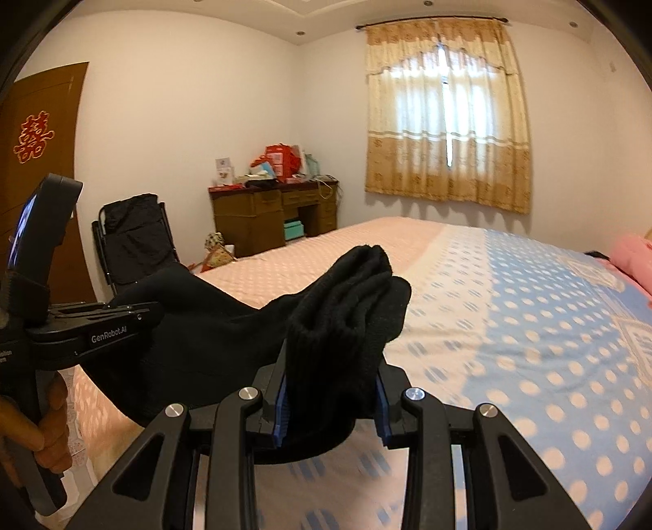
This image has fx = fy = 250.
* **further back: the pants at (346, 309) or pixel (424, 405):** the pants at (346, 309)
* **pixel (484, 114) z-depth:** 140 cm
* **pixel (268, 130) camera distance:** 214 cm
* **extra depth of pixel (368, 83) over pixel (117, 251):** 64 cm
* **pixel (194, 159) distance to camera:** 166 cm
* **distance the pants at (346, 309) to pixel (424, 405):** 4 cm
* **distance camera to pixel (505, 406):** 20 cm
